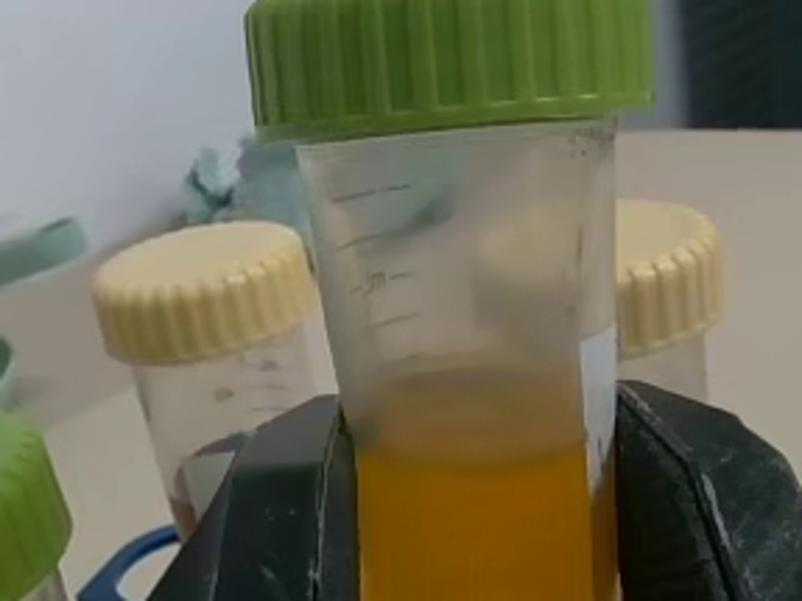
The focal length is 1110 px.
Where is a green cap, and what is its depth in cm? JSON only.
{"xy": [507, 34], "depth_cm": 7.6}
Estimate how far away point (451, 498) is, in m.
0.087
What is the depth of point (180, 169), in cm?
70.9
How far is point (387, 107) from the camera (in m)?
0.078
